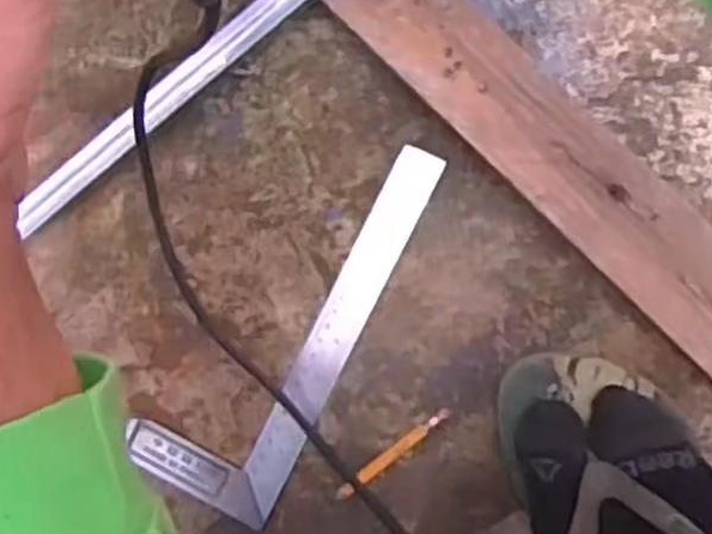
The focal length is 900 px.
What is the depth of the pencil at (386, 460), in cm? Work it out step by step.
Edge pixels: (337, 498), (449, 410)
Real size across the line of sight ≈ 8.6 cm
Apparent size = √((449 − 337)² + (498 − 410)²) = 142 px
Depth = focal length × real size ÷ apparent size = 900 × 8.6 ÷ 142 = 54.5 cm
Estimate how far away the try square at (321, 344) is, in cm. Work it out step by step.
Edge pixels: (407, 144), (221, 512)
Real size across the line of sight ≈ 25.4 cm
Apparent size = √((407 − 221)² + (512 − 144)²) = 412 px
Depth = focal length × real size ÷ apparent size = 900 × 25.4 ÷ 412 = 55.5 cm
